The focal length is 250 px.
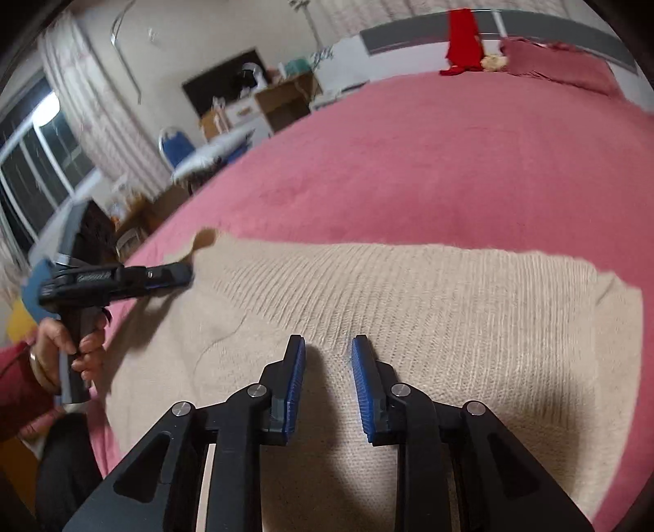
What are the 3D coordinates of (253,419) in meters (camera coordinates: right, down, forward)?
(-0.022, 0.043, 0.065)

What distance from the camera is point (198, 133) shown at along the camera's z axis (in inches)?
66.37

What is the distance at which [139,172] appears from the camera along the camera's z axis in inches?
49.63

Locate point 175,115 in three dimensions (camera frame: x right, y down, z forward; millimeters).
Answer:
(-1258, -1338, 1477)

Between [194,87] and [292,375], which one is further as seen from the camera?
[194,87]

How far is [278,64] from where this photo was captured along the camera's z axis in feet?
5.362

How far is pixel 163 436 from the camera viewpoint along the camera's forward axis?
2.07 inches

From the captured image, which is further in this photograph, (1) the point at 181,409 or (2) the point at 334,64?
(2) the point at 334,64

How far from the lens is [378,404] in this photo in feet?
0.239

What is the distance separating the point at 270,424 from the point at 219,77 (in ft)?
7.925

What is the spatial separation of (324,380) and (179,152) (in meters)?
1.604

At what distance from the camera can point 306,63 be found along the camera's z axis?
5.398 feet

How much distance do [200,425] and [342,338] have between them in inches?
3.03

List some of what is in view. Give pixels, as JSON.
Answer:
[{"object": "window", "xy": [36, 155]}, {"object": "red garment", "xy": [462, 41]}, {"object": "red sleeve", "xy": [20, 376]}, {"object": "pink pillow", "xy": [548, 57]}, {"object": "pink bed", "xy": [449, 163]}]

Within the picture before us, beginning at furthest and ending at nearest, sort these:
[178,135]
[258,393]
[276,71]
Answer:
[276,71], [178,135], [258,393]

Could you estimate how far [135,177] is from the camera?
1.237 metres

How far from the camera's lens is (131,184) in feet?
4.013

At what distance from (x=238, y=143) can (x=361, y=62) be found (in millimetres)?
1150
